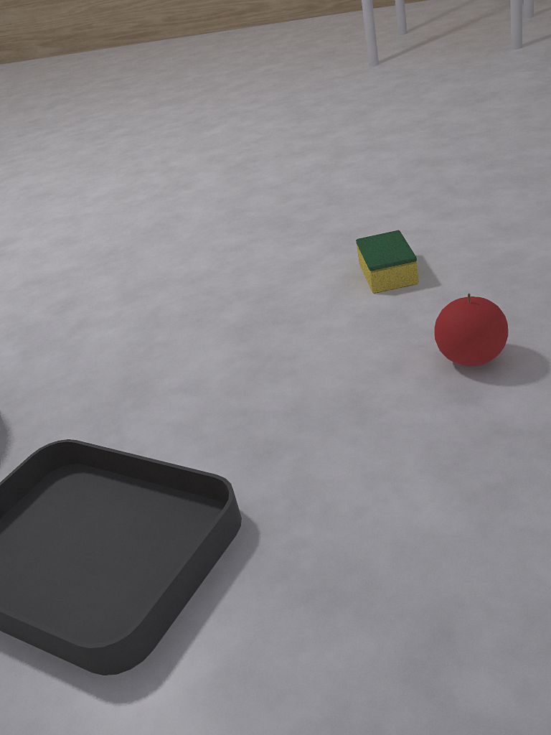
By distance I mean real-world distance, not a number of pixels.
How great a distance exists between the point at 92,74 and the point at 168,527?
257.8 centimetres

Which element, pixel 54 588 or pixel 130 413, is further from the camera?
pixel 130 413

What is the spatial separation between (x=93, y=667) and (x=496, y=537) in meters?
0.33

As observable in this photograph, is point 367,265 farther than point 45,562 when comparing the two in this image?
Yes

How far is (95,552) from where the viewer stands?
654 millimetres

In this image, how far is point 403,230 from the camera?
3.622 ft

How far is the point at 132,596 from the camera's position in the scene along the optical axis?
603 millimetres

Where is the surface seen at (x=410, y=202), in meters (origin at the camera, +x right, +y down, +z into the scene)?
(0.218, -0.266, 1.186)

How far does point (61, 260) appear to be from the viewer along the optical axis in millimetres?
1263

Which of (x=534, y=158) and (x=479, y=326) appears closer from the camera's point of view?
(x=479, y=326)

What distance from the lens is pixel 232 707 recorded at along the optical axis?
0.51 m

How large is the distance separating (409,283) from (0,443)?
1.759 ft

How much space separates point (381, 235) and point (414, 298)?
0.13 meters

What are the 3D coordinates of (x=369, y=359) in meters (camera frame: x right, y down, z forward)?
(0.107, -0.009, 0.832)

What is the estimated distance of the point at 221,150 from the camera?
1.64m

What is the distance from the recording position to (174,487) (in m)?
0.70

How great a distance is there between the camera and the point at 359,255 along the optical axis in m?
1.01
